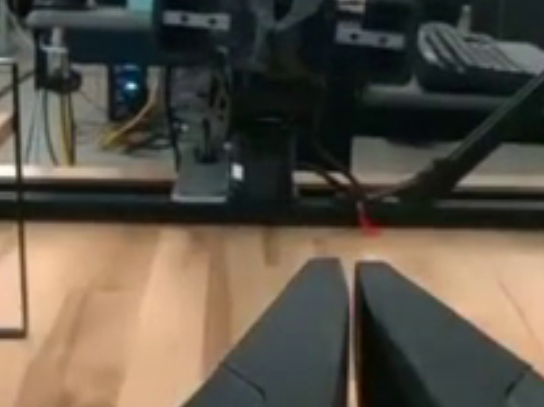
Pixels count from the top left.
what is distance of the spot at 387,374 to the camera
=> About 83 mm.
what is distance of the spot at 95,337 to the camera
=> About 442 mm.
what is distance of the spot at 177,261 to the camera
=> About 525 mm.
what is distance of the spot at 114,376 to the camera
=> About 412 mm.
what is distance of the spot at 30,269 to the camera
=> About 502 mm.
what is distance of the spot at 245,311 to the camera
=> About 476 mm.
